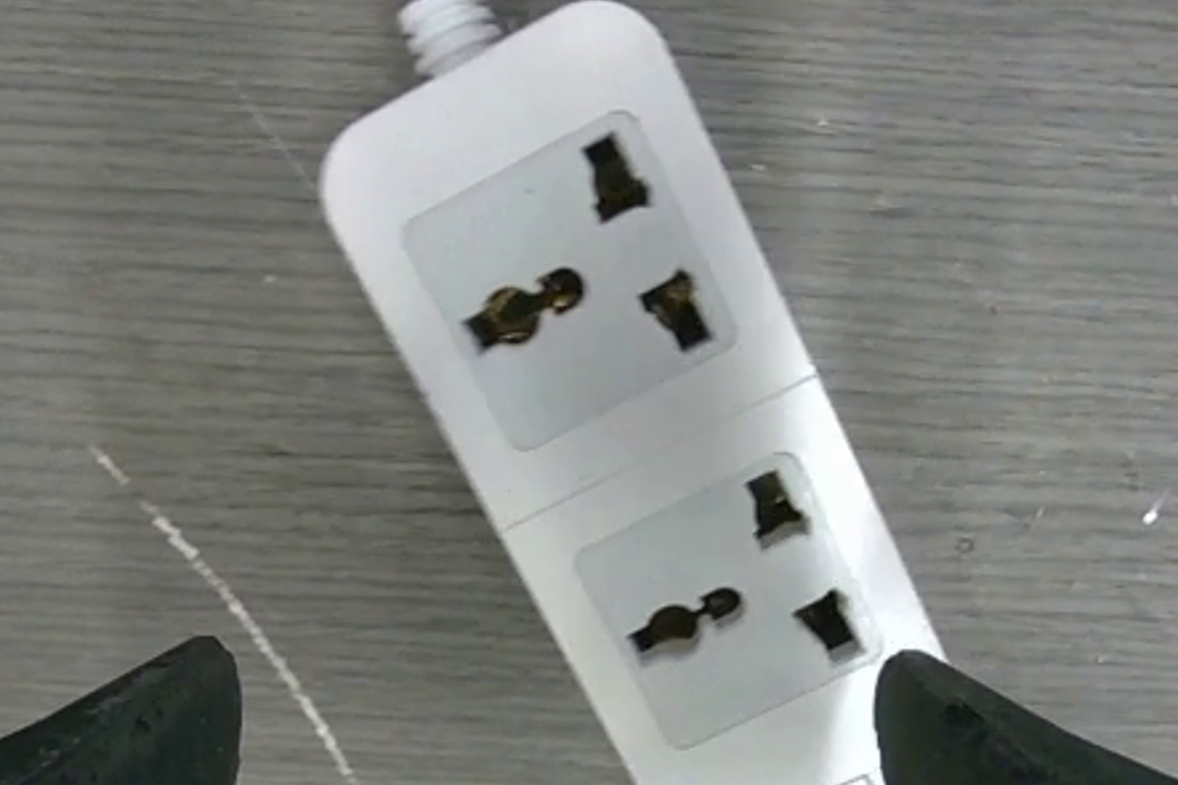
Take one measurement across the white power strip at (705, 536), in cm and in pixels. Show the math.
Actual size ≈ 4.8 cm
Opposite edges: (545, 620), (854, 459)
Size in pixels = √((854 - 545)² + (620 - 459)²) = 348 px
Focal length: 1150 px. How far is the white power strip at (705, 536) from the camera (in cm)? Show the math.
Depth = focal length × actual size / size in pixels = 1150 × 4.8 / 348 = 15.9 cm
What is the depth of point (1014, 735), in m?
0.111
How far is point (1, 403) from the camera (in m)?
0.185
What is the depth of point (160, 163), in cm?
17.6
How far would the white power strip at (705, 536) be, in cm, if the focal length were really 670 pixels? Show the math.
Depth = focal length × actual size / size in pixels = 670 × 4.8 / 348 = 9.2 cm
